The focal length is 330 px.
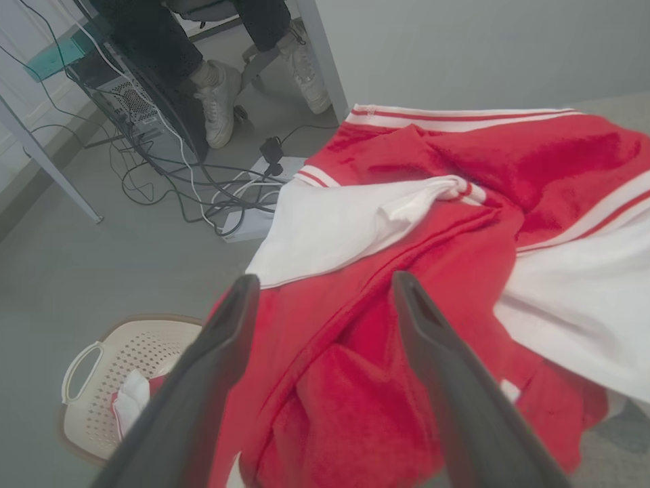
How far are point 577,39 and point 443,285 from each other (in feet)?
1.652

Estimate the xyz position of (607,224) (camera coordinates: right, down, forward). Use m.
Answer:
(0.129, -0.009, 0.147)

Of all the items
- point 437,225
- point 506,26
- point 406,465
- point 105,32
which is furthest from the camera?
point 105,32

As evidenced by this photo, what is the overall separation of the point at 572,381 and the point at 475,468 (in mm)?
103

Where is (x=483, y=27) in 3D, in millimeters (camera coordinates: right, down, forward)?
(215, -294, 437)

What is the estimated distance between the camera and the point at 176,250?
0.979m

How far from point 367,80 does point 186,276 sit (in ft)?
2.230

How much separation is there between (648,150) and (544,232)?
0.065 m

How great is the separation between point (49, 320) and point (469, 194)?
4.130ft

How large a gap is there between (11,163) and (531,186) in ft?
6.012

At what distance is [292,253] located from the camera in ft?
0.657

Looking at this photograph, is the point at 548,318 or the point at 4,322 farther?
the point at 4,322

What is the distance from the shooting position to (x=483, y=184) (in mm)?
191

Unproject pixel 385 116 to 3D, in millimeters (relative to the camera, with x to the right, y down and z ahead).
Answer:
(46, -96, 251)

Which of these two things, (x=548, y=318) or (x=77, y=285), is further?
(x=77, y=285)

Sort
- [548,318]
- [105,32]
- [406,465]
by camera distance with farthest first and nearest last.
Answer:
1. [105,32]
2. [548,318]
3. [406,465]

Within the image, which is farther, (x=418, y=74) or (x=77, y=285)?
(x=77, y=285)

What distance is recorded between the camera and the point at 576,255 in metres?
0.142

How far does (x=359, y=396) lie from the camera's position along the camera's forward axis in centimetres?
12.5

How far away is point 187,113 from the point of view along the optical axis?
1.069 m

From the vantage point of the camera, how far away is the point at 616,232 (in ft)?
0.470

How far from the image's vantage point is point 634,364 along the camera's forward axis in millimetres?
112

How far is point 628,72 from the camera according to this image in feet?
1.460
